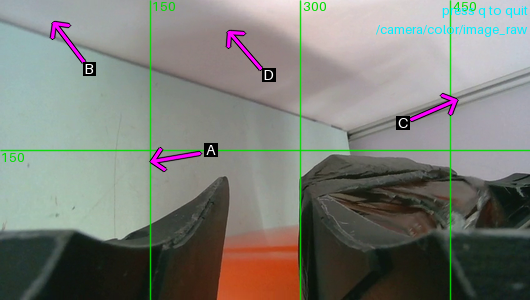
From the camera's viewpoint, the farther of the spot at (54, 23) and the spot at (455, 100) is the spot at (455, 100).
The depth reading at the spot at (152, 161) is 43 cm.
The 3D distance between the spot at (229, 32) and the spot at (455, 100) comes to 64 cm.
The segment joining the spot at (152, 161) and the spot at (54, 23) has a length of 23 cm.
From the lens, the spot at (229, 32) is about 41 cm away.
